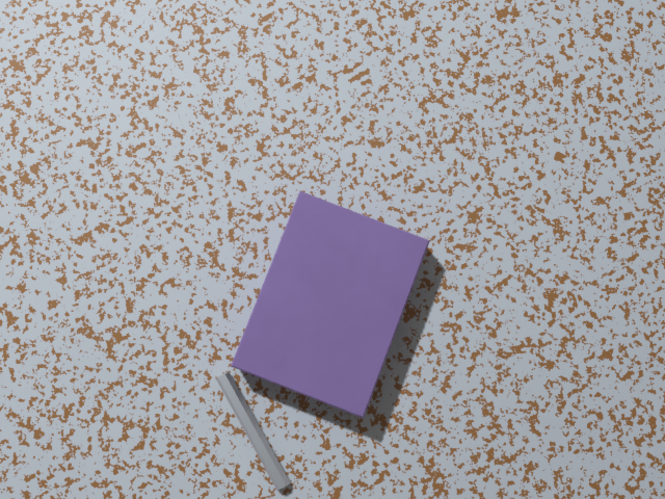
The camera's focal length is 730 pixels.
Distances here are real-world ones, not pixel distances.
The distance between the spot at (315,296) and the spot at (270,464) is 9.0 cm.
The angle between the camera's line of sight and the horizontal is 84°.
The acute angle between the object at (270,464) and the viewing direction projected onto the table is 33°.
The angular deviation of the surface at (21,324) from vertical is 90°.
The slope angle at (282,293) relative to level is 0°.
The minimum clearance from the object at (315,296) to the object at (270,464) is 0.5 cm.
